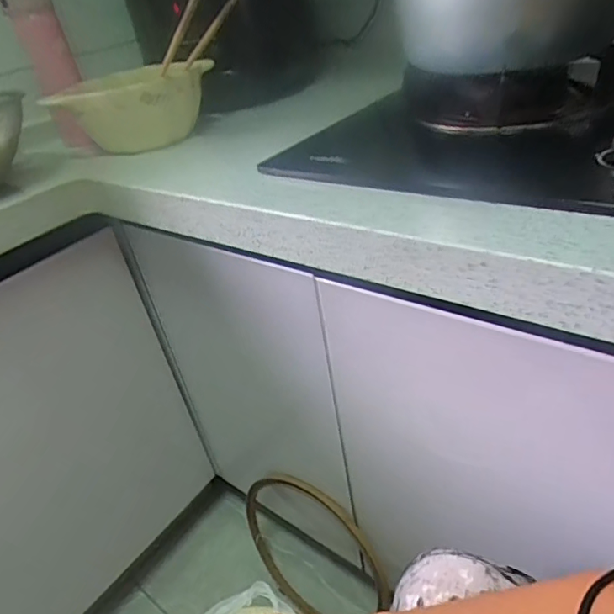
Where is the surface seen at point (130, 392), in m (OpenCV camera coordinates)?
(-0.359, 0.174, 0.992)

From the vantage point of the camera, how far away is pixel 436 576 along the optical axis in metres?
0.41

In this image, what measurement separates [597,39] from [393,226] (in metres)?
0.29

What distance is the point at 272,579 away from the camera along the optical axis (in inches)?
36.69

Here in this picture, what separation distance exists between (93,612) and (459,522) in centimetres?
78.2

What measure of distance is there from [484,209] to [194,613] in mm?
929

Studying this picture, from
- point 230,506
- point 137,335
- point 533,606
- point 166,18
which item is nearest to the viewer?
point 533,606

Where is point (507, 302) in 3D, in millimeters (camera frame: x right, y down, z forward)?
(135, -3, 328)

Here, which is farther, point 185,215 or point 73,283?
point 73,283

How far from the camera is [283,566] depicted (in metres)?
0.98

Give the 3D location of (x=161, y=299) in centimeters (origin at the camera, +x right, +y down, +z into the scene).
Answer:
(-22.1, -1.1, 74.1)

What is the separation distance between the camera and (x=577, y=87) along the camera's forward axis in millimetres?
535

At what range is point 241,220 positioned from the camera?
456mm

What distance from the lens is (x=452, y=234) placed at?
34.1 centimetres

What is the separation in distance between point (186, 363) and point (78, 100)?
16.36 inches

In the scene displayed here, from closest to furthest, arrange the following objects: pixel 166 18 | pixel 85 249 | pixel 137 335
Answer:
pixel 166 18 < pixel 85 249 < pixel 137 335

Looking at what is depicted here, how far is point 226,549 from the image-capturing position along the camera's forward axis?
39.93 inches

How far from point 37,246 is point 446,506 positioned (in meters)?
0.62

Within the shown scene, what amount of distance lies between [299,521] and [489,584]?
0.61 metres

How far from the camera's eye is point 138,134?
629mm

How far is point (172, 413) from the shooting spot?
1.02 metres

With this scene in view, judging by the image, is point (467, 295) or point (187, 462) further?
point (187, 462)
